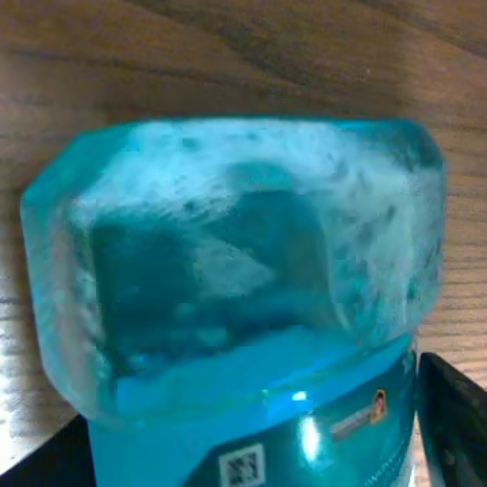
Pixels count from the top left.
### From where the fingers are now, what move reaches the bottle at x=234, y=236? Give all three directions.
left: 0.4 centimetres, then up: 4.5 centimetres, then back: 1.2 centimetres

